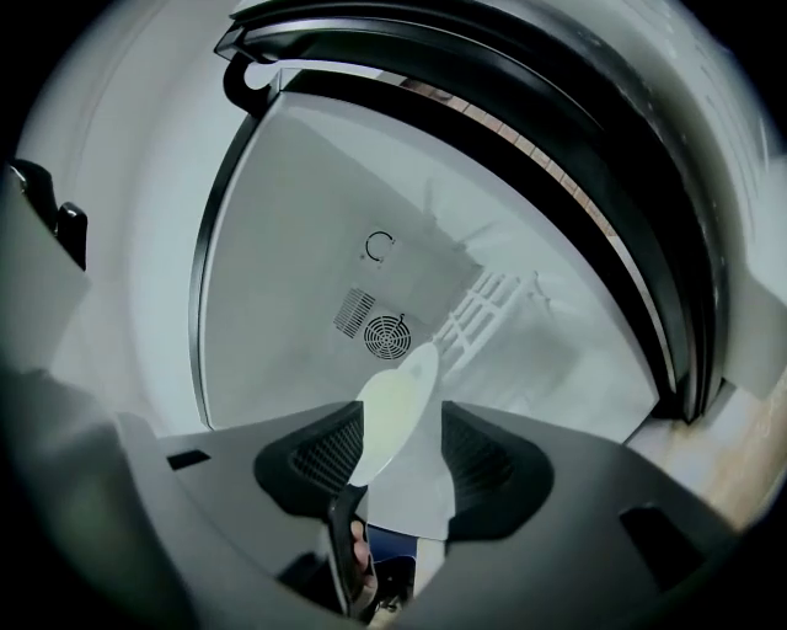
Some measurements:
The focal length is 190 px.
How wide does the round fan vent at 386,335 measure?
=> Around 0.077 m
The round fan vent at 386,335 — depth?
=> Around 0.306 m
